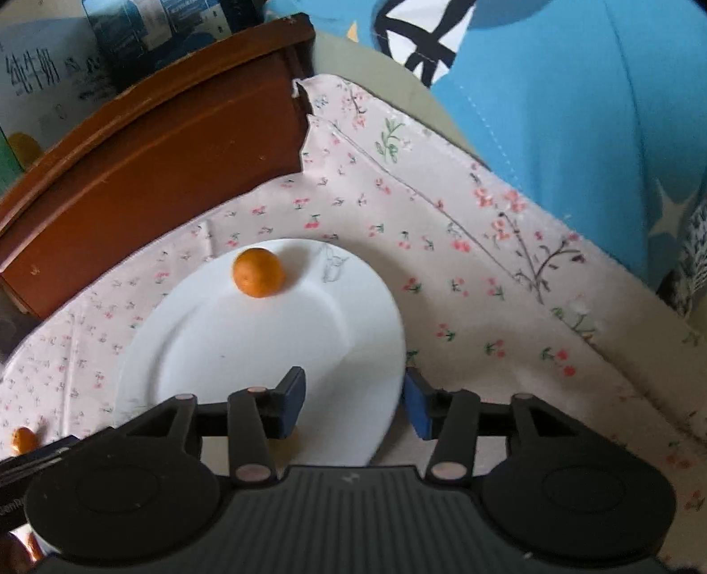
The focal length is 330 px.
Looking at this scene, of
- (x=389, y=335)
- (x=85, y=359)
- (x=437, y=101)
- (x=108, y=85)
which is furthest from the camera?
(x=108, y=85)

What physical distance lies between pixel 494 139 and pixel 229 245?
0.247 m

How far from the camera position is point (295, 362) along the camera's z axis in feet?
0.616

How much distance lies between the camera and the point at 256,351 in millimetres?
199

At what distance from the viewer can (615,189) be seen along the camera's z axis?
0.073m

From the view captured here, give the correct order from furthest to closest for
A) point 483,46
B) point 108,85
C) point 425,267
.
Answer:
1. point 108,85
2. point 425,267
3. point 483,46

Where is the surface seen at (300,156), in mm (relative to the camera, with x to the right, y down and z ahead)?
(-57, -141, 336)

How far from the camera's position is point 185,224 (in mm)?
329

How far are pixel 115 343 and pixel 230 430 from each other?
25.6cm

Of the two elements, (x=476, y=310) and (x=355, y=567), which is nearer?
(x=355, y=567)

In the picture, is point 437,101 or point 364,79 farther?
point 364,79

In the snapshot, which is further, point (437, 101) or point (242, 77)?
point (242, 77)

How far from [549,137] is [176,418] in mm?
135

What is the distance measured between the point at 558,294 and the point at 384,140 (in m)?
0.137

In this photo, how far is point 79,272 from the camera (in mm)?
300

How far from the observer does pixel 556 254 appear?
0.105 m

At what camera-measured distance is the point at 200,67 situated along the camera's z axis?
0.222 meters

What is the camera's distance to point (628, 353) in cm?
9.3

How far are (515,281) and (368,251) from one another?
4.82 inches

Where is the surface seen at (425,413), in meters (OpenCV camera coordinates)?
(0.022, 0.038, 0.094)

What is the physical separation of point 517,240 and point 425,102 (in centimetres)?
7.6

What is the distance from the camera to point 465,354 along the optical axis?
0.170 metres

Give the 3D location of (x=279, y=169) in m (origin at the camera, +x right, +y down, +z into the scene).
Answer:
(-0.079, -0.127, 0.338)
